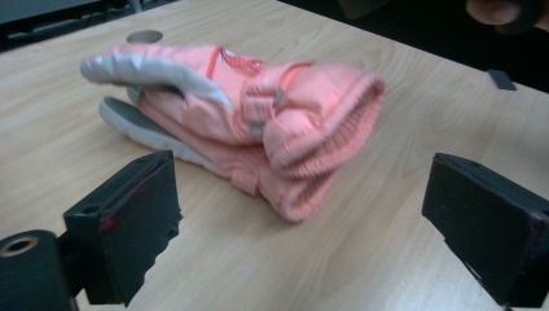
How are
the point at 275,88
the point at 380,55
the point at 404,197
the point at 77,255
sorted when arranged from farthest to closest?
the point at 380,55
the point at 404,197
the point at 275,88
the point at 77,255

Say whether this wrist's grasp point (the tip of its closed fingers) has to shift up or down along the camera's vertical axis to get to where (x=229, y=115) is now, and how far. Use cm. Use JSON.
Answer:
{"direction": "up", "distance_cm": 3.3}

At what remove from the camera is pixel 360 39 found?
0.42 metres

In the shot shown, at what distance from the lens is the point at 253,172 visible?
207 millimetres

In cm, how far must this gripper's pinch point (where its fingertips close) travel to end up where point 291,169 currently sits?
5.4

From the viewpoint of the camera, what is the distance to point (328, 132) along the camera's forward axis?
15.4 cm

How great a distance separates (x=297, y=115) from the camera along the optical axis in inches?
6.17

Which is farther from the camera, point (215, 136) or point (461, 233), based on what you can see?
point (215, 136)

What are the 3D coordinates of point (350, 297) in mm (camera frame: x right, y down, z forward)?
(47, 88, 175)

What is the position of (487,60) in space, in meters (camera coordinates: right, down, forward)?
(0.306, -0.137, 0.401)

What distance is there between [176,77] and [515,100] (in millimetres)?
377

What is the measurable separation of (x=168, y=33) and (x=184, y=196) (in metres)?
0.30

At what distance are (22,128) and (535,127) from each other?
0.52 meters

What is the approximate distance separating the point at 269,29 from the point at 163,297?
1.284 feet

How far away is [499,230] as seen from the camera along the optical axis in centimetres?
6.8

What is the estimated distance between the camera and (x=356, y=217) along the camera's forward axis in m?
0.21

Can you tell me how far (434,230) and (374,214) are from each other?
0.04m

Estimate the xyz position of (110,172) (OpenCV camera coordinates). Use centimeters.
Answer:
(-13.7, 1.4, 23.4)

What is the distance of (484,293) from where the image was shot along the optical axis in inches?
7.06

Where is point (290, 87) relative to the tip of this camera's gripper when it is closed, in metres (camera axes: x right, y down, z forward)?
(0.000, -0.048, 0.055)

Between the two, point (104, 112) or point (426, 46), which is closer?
point (104, 112)

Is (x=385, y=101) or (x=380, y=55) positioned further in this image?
(x=380, y=55)

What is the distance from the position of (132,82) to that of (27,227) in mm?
127

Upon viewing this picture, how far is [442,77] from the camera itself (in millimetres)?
358

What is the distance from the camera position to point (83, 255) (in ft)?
0.20

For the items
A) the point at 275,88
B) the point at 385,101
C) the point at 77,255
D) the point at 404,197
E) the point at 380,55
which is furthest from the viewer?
the point at 380,55

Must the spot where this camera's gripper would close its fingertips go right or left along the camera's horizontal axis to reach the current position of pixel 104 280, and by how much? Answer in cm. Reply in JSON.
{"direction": "left", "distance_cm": 4.8}
